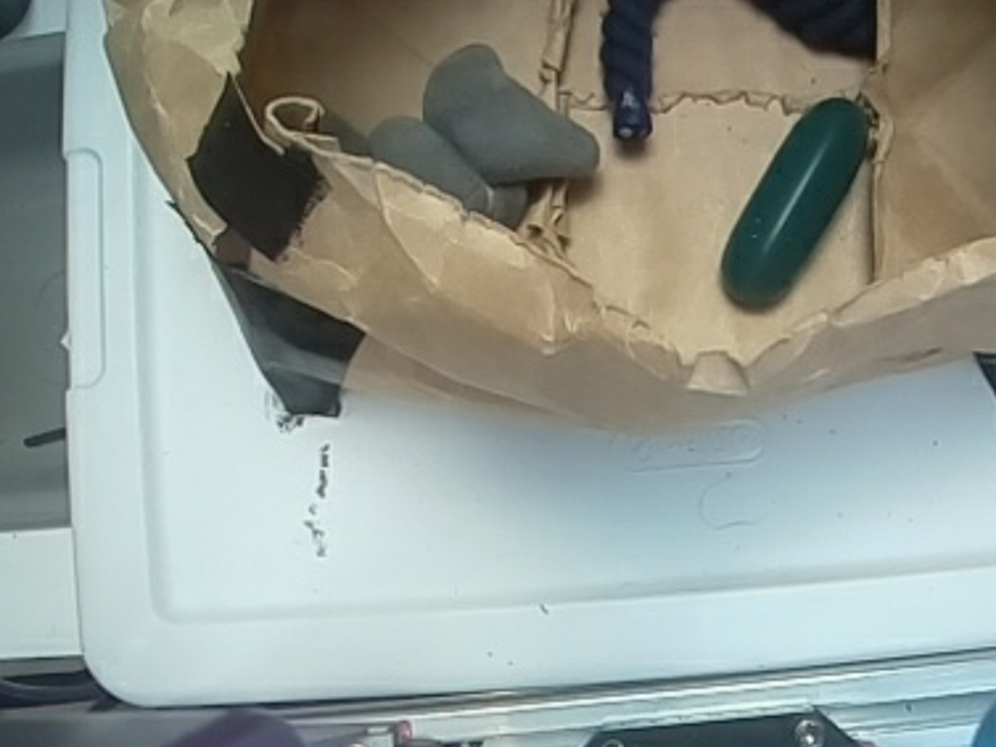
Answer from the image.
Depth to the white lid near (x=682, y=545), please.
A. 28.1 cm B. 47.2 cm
A
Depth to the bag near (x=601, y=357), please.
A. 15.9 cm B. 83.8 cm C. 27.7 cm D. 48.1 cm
A
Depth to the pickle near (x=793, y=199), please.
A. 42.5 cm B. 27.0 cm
B
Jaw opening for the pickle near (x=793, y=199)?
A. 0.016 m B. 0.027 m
B
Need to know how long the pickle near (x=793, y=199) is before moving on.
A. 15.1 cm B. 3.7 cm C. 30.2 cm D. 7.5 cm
D
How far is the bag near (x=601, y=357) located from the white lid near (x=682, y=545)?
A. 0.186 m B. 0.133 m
B
